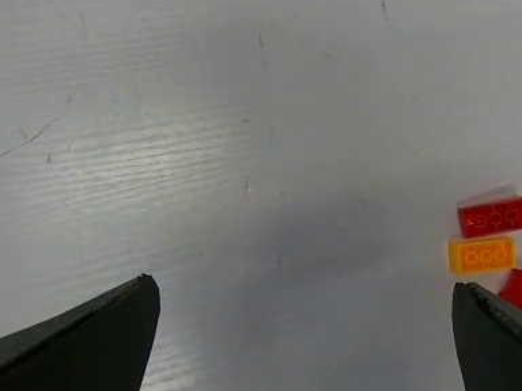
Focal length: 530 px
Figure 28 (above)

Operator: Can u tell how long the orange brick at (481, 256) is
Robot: About 3.6 cm.
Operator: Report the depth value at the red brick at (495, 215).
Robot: 26.9 cm from the camera.
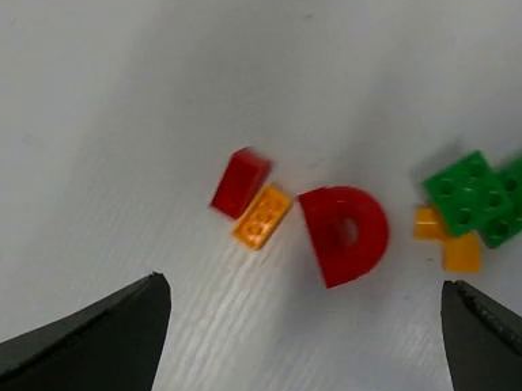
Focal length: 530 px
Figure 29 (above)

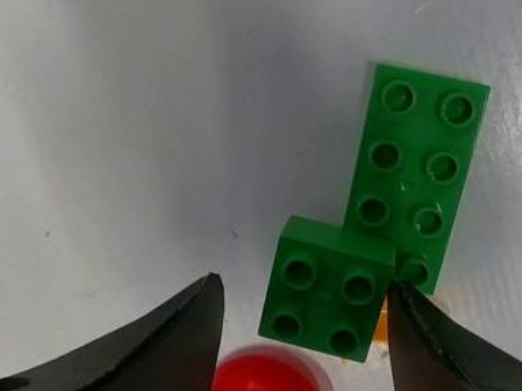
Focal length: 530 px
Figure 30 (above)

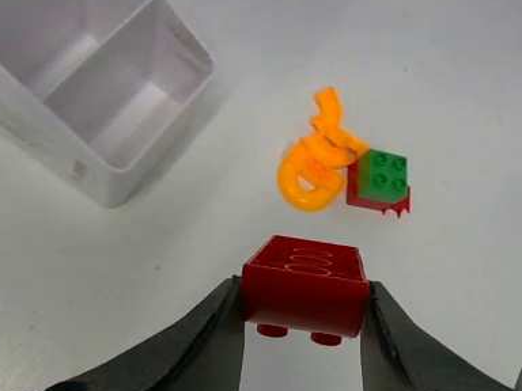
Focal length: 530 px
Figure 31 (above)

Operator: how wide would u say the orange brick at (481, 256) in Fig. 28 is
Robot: Close to 1.7 cm.
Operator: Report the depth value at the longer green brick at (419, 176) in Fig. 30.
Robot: I'd estimate 15.3 cm.
